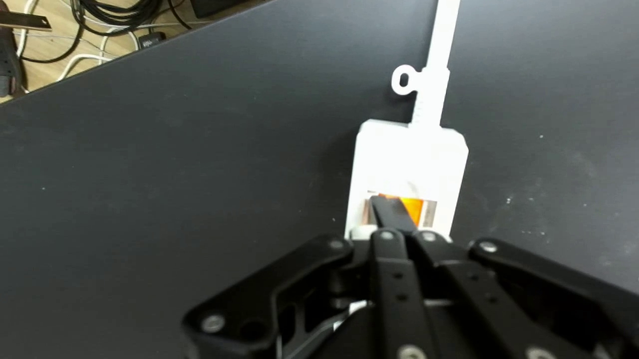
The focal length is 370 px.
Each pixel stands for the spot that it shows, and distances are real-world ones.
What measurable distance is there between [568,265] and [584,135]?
7.6 cm

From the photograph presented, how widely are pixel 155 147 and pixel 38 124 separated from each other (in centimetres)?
8.8

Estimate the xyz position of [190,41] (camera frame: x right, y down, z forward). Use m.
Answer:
(-0.075, -0.081, 0.210)

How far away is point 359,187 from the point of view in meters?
0.179

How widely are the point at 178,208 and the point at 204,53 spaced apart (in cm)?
10.5

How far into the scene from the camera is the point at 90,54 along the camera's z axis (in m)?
1.144

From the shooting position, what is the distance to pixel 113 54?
3.697ft

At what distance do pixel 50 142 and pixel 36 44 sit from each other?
4.089ft

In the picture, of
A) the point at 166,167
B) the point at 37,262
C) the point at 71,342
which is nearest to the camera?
the point at 166,167

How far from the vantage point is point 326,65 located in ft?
0.654

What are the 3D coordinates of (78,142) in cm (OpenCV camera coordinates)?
(-16.5, -2.6, 24.9)

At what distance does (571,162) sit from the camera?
0.193m

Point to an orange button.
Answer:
(413, 207)

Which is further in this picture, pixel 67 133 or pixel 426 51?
pixel 67 133

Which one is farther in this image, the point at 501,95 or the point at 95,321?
the point at 95,321

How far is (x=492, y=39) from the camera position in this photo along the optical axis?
0.181 meters

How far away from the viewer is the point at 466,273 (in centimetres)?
9.9

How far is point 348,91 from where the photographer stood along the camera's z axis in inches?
7.93
